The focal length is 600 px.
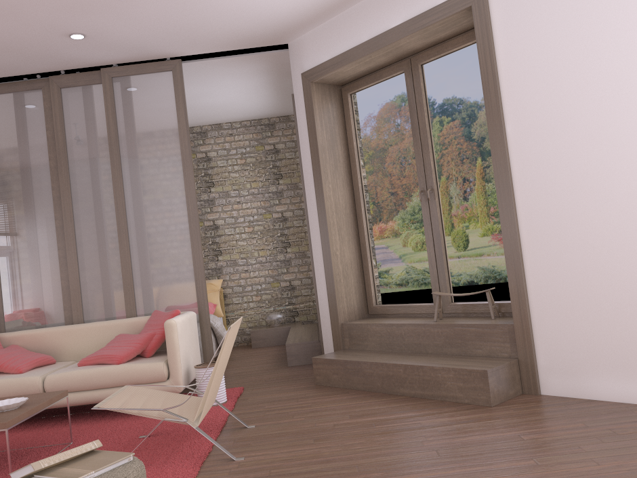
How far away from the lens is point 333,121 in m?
5.80

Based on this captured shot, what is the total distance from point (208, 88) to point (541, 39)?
415 centimetres

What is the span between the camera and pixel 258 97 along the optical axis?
768cm

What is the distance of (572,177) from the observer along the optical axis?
386cm

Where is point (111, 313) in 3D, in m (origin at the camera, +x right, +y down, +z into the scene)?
(-2.03, 0.73, 5.86)

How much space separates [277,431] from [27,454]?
1697 mm

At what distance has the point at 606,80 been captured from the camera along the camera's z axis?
366 centimetres

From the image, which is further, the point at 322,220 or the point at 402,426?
the point at 322,220

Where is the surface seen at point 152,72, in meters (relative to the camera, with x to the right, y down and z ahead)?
(-1.64, -1.65, 5.90)

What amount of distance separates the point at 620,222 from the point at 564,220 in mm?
350

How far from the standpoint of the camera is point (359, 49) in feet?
16.9

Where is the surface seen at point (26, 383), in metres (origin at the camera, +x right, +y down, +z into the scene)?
(-2.31, 1.14, 4.73)

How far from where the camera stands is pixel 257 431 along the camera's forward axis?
158 inches

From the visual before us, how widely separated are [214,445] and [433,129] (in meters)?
3.06

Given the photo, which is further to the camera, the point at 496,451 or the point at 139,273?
the point at 139,273

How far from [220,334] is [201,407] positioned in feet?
11.6

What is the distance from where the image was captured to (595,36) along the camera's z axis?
3.69 metres

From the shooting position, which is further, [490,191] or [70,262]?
[70,262]

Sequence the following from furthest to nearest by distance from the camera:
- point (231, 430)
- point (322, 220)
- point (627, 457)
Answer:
point (322, 220) → point (231, 430) → point (627, 457)

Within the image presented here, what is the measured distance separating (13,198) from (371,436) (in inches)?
172

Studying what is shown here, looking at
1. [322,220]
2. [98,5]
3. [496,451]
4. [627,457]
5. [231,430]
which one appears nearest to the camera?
[627,457]

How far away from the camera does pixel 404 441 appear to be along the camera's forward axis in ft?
11.3

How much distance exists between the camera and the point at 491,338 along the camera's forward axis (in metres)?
4.39
